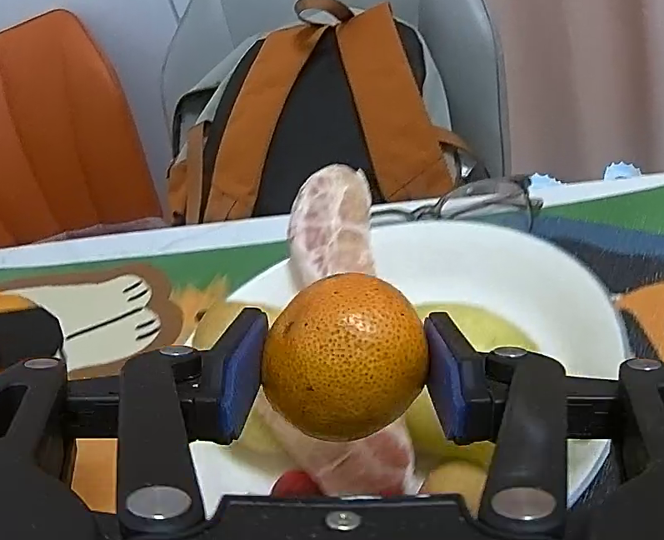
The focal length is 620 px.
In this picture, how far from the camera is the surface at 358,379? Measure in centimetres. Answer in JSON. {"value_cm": 12.1}
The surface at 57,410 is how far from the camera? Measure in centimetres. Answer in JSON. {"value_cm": 8.5}
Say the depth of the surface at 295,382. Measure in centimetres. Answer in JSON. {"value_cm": 12.4}
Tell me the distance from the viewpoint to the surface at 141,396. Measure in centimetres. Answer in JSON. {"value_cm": 8.6}
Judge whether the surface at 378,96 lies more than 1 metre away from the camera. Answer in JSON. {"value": false}
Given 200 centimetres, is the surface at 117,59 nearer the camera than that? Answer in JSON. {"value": true}
